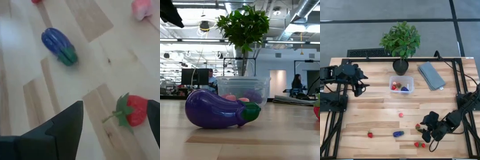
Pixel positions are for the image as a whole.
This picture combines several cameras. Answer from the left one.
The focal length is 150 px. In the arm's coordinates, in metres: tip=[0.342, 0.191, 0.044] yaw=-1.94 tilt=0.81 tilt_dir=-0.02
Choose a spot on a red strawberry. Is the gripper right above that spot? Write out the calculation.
Red strawberry: at (132, 111)
Where the gripper would land: (126, 113)
Gap right in the image ≈ 0.006 m
Gap up in the image ≈ 0.001 m
Image right, in the arm's axes = (cos(yaw), sin(yaw)) = (cos(-1.94), sin(-1.94)) = (-0.361, -0.933)
Image up, in the arm's axes = (-sin(yaw), cos(yaw)) = (0.933, -0.361)
Move = gap right × image right + gap up × image up = 0.006 × (-0.361, -0.933) + 0.001 × (0.933, -0.361) = (-0.001, -0.006) m
Goal = tip + move = (0.342, 0.191) + (-0.001, -0.006) = (0.341, 0.185) m
Distance to move = √((-0.001)² + (-0.006)²) = 0.006 m
Lined up (within 0.02 m)? 0.006 < 0.02, so yes
